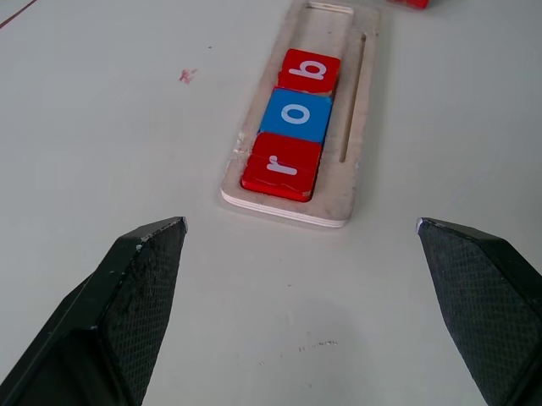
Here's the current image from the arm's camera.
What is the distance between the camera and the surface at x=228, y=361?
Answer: 12.2 cm.
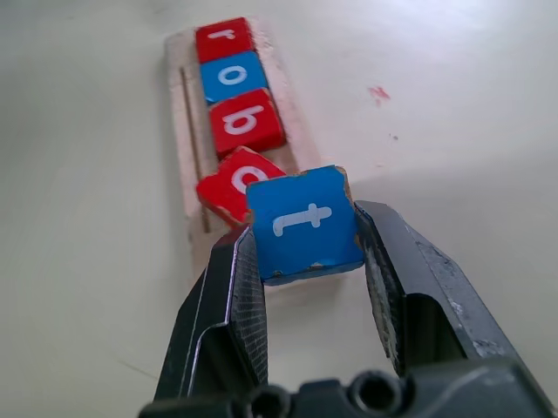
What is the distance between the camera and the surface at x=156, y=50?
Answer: 20.5 cm.
